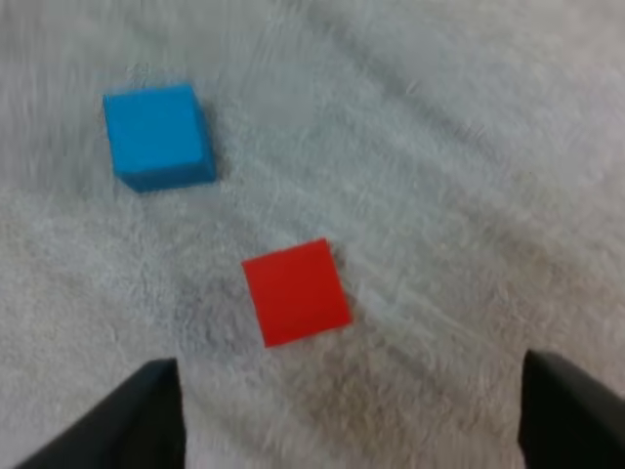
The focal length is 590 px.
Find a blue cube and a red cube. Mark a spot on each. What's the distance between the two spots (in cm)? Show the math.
Blue cube: at (157, 135), depth ≈ 26.0 cm
Red cube: at (295, 291), depth ≈ 28.1 cm
Offset in the image plane ≈ 9.2 cm
Depth offset = 28.1 − 26.0 = 2.1 cm
Straight-line distance = √(offset in the image plane² + depth offset²) = √(9.2² + 2.1²) = 9.4 cm
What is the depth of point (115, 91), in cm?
29.7
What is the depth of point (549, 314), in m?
0.30
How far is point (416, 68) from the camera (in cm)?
30.8
